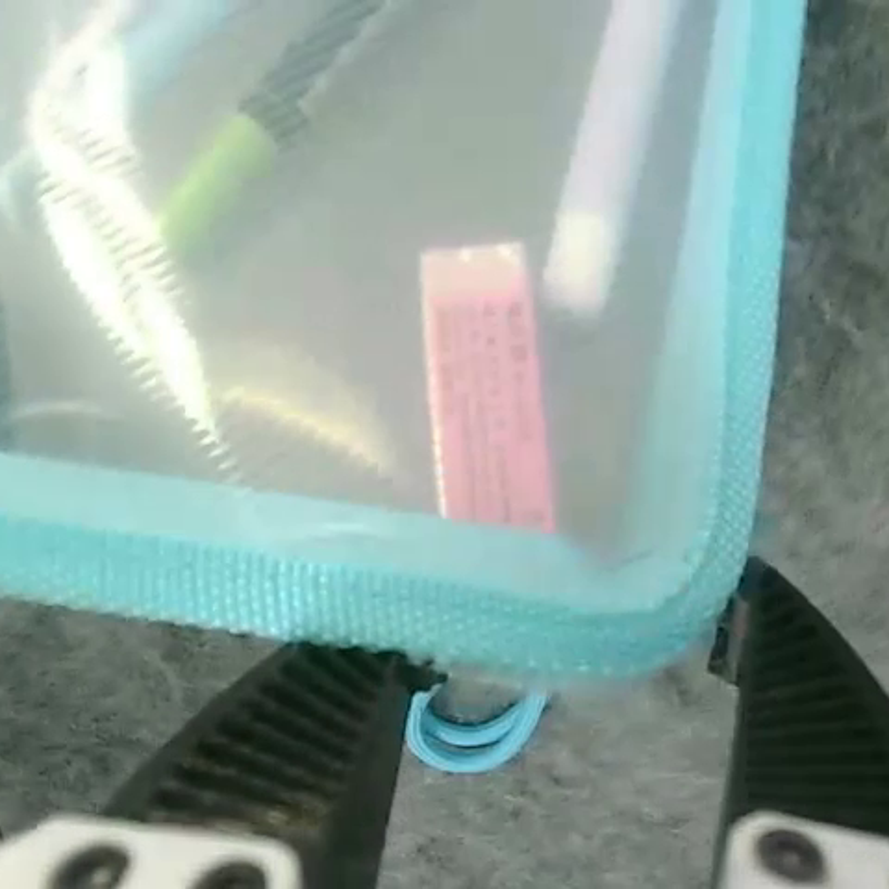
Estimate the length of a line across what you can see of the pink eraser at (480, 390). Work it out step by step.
Physical size: about 2.3 cm
Edge pixels: (428, 396), (539, 384)
Size in pixels = sqrt((539 - 428)^2 + (396 - 384)^2) = 112 px
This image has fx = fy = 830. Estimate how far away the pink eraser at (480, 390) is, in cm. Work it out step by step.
Distance from the camera = focal length * physical size / size in pixels = 830 * 2.3 / 112 = 17.0 cm
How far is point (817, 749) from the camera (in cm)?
9.0
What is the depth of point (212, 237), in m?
0.180
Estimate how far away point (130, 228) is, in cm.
18.0
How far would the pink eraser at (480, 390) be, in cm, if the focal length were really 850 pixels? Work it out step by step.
Distance from the camera = focal length * physical size / size in pixels = 850 * 2.3 / 112 = 17.5 cm
